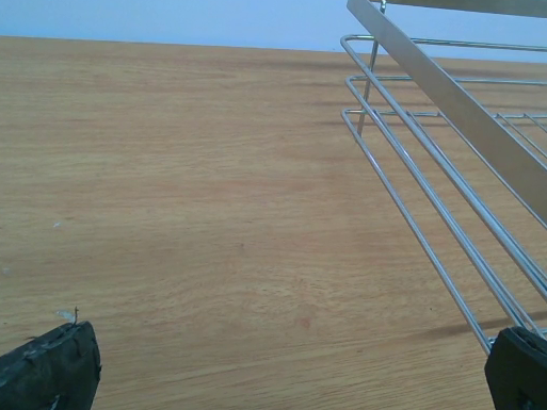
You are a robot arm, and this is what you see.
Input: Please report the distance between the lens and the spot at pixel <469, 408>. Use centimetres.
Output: 18.2 cm
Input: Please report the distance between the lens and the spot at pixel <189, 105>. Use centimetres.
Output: 33.6 cm
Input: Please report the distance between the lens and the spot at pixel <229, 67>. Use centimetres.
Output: 39.7 cm
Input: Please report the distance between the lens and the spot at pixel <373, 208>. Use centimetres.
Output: 27.4 cm
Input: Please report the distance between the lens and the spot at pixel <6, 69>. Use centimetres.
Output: 34.2 cm
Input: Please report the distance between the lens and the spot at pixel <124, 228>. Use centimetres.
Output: 23.4 cm
